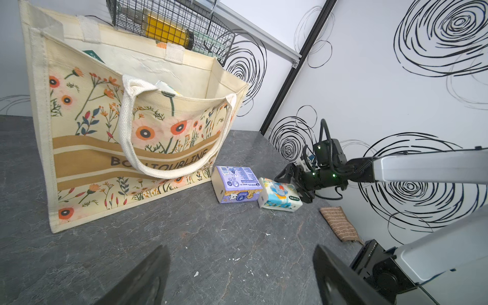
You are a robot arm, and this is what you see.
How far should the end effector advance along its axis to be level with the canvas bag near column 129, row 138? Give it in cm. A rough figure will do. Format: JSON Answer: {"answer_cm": 15}
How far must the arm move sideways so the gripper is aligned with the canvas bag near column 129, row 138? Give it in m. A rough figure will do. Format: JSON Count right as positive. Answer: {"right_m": -0.15}
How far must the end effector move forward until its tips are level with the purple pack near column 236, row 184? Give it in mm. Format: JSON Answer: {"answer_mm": 344}
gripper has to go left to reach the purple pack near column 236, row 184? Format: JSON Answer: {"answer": true}
